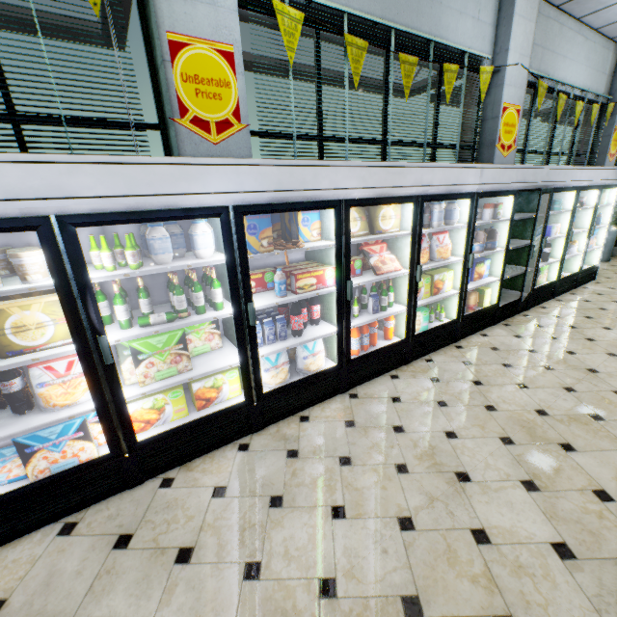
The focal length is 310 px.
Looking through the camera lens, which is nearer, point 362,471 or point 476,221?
point 362,471

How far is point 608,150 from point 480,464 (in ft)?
31.5

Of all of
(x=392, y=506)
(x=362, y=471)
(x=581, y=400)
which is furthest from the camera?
(x=581, y=400)

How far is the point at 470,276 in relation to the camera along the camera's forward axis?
4574 millimetres

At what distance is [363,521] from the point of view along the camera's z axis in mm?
2031

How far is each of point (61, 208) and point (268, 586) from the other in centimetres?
239

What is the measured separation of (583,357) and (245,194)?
4.43 m

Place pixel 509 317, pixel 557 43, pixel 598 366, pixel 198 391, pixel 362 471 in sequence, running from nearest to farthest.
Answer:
pixel 362 471 → pixel 198 391 → pixel 598 366 → pixel 509 317 → pixel 557 43

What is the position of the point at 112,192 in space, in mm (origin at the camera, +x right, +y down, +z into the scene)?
(-1150, -681, 1809)

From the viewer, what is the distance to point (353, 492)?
2234mm

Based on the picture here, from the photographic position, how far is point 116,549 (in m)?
1.94

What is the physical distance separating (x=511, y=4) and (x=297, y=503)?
7077 mm

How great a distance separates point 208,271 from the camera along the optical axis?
2541mm

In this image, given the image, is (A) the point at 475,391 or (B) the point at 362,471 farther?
(A) the point at 475,391

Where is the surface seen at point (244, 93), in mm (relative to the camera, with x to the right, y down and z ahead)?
(-602, -2022, 2895)

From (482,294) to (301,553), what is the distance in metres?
4.29

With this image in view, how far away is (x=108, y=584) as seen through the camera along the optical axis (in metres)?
1.76

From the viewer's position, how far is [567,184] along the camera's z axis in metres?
4.96

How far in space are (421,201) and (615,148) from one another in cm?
863

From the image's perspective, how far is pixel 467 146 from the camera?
5.31 meters

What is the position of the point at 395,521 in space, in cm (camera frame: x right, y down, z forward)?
(57, 139, 202)

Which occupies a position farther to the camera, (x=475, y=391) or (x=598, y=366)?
(x=598, y=366)

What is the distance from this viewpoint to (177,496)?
2.27 metres
